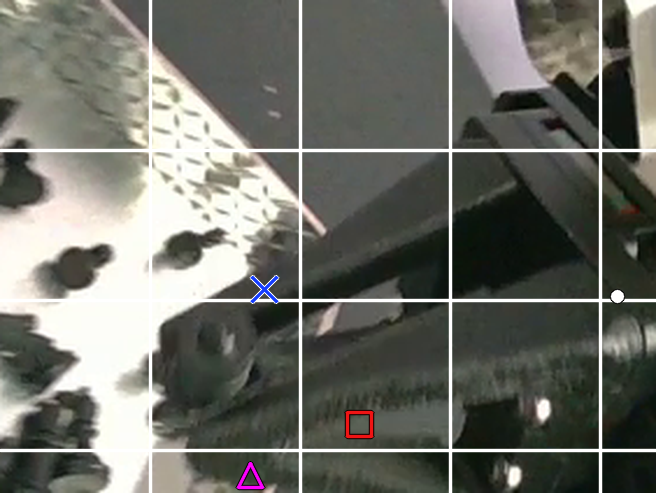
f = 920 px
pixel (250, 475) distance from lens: 171 mm
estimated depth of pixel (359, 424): 167 mm
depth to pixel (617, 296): 162 mm
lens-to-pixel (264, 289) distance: 180 mm
